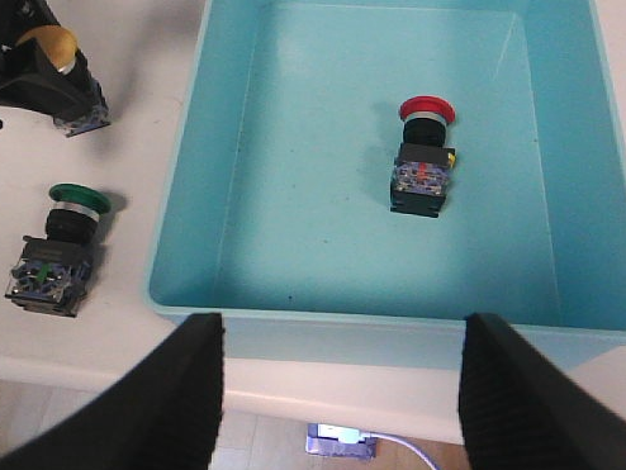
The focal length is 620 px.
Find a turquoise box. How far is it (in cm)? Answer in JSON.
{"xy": [183, 190], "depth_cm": 33.1}
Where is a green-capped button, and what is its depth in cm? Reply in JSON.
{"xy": [61, 248], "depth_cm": 37.3}
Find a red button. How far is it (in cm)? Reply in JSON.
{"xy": [425, 152], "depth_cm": 40.6}
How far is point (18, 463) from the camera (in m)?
0.068
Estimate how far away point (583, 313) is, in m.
0.355
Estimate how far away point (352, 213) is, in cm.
41.8
